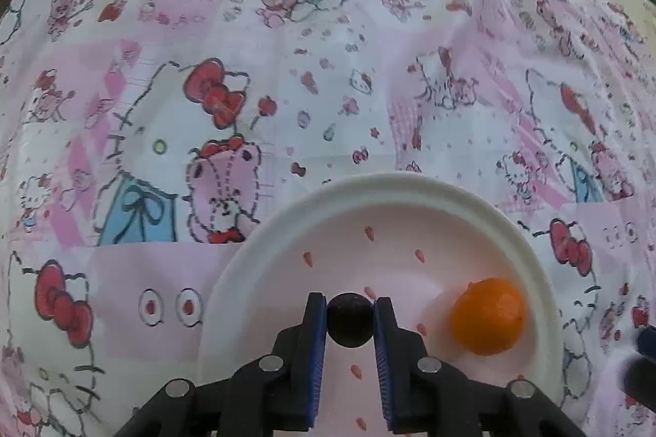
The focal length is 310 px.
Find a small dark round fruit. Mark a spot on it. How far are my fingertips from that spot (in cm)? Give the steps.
Where the fingertips would meet: at (347, 308), depth ~ 13.1 cm
Small dark round fruit: at (348, 320), depth ~ 11.4 cm
Ahead = object depth - fingertip depth = 11.4 - 13.1 = -1.7 cm
Right of the fingertips ~ 0.1 cm
Down from the fingertips ~ 0.1 cm
Distance = sqrt(ahead**2 + right**2 + down**2) = sqrt((-1.7)**2 + 0.1**2 + 0.1**2) = 1.7 cm
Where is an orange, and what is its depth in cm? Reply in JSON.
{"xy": [487, 315], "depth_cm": 13.6}
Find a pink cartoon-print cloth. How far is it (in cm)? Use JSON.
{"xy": [295, 56], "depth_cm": 18.1}
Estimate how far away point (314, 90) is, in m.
0.18
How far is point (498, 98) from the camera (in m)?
0.21
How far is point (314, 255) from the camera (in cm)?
15.6
